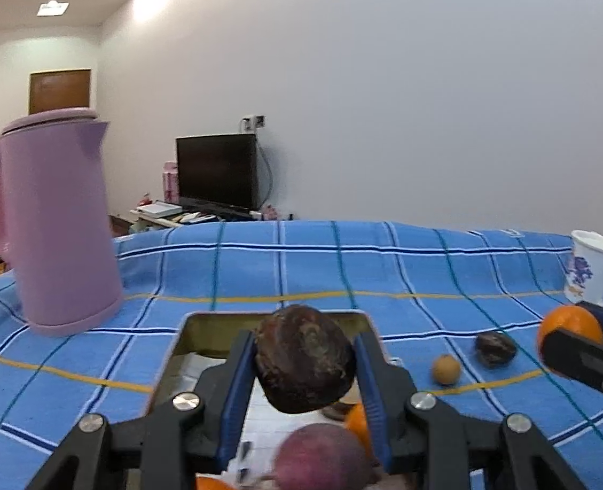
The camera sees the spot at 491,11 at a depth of 0.94 meters.
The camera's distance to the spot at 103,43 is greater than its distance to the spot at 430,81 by 1.79 meters.
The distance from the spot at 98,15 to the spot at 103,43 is 0.42 meters.
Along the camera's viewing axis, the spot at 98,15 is 2.73 meters out.
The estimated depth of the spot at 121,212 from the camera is 3.27 meters.
